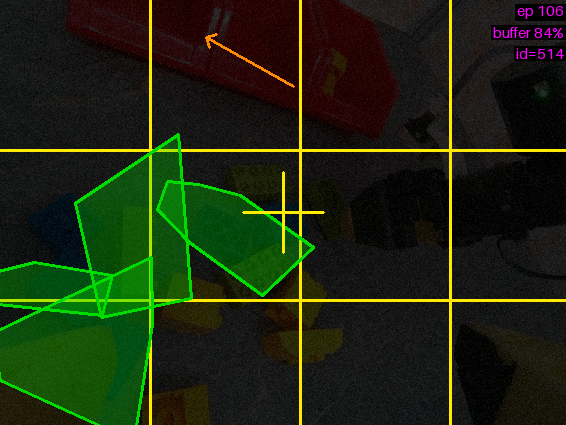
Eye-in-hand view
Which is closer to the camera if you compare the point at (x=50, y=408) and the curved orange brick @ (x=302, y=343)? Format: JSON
{"value": "point at (x=50, y=408)"}
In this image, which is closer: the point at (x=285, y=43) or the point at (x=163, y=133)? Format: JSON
{"value": "point at (x=163, y=133)"}
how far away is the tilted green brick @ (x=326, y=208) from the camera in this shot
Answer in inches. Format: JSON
{"value_in": 14.3}
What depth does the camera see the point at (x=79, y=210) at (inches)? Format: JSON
{"value_in": 9.3}
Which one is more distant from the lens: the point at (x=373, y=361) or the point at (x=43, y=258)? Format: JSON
{"value": "point at (x=373, y=361)"}
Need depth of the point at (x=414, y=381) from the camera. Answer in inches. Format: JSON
{"value_in": 14.0}
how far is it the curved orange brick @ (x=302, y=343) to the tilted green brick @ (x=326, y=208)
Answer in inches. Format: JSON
{"value_in": 5.7}
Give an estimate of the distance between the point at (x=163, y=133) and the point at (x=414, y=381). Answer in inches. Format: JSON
{"value_in": 13.8}
